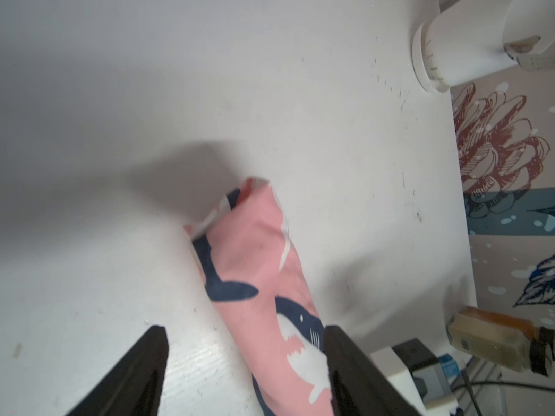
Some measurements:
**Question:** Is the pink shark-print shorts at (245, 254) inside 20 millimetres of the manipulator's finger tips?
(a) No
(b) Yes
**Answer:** a

